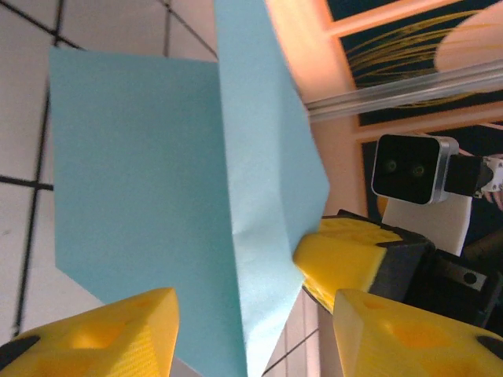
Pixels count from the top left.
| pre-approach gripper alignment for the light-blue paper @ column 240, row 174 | 5 mm left, 25 mm up |
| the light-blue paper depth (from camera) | 119 mm |
